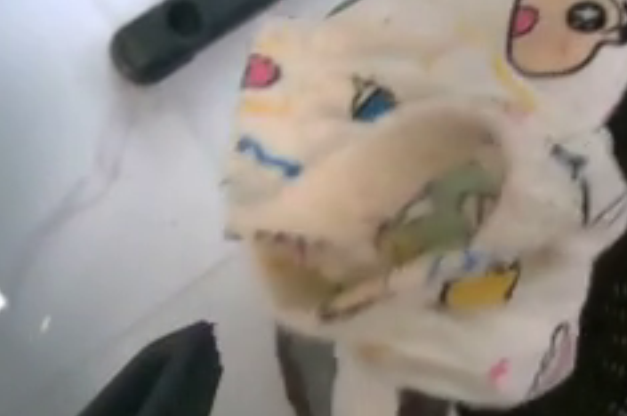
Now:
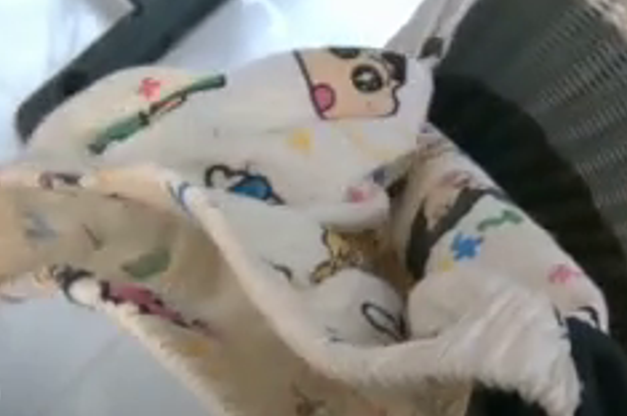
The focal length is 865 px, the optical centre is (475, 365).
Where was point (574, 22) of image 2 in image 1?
out of view
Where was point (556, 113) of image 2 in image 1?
out of view
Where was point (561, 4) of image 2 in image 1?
out of view
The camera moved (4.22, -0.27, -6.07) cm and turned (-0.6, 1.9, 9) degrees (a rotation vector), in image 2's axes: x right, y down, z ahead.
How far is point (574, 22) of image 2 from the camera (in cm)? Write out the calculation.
Same point in image 1: out of view, so can't triangulate
Estimated depth ~ 53.7 cm
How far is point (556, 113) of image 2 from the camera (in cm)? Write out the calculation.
Same point in image 1: out of view, so can't triangulate
Estimated depth ~ 63.7 cm
